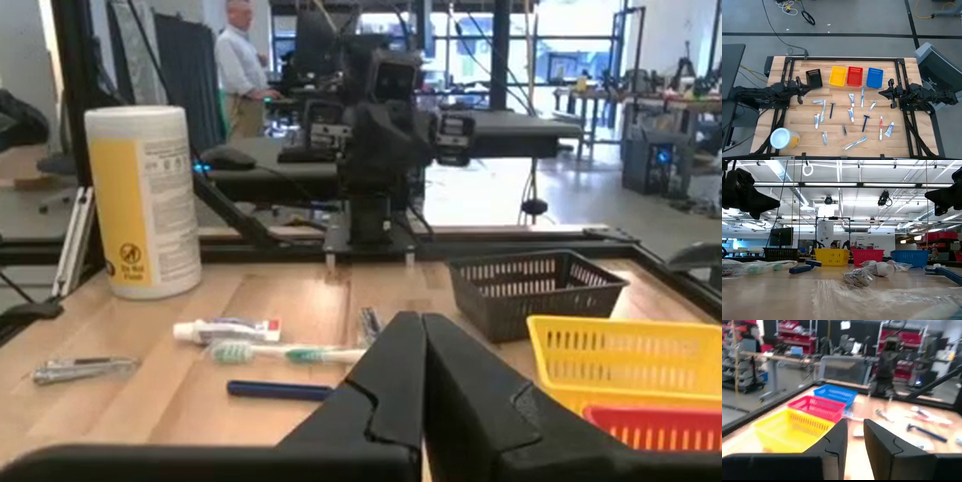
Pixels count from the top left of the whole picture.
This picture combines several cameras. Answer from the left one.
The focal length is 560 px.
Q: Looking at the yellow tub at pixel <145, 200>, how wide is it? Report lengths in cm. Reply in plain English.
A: I'd say 10.2 cm.
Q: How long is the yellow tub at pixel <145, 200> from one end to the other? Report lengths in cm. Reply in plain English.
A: I make the yellow tub at pixel <145, 200> about 21.3 cm.
